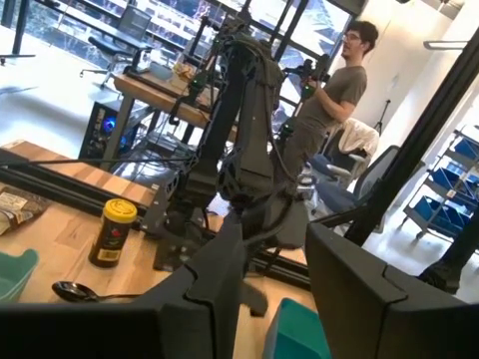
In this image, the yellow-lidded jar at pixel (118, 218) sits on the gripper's left.
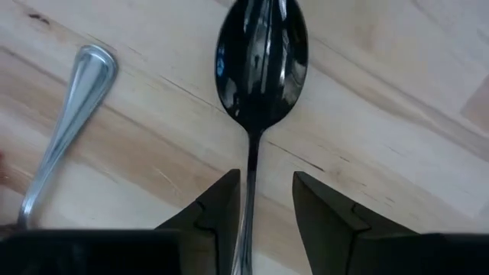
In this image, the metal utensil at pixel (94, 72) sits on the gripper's left.
